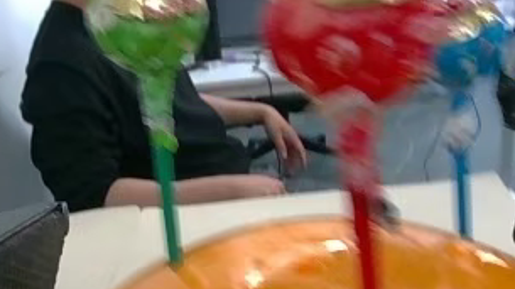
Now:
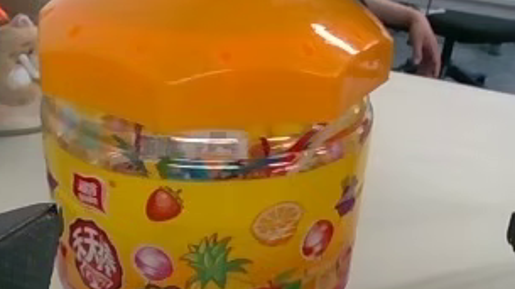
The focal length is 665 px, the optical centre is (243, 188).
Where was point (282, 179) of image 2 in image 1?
out of view
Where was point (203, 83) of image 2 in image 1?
out of view
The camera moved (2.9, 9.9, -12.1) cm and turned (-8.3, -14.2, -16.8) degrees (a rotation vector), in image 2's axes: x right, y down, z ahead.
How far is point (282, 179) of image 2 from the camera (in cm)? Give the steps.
Same point in image 1: out of view, so can't triangulate
Depth ≈ 23.1 cm
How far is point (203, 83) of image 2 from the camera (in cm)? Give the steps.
Same point in image 1: out of view, so can't triangulate
Depth ≈ 21.3 cm
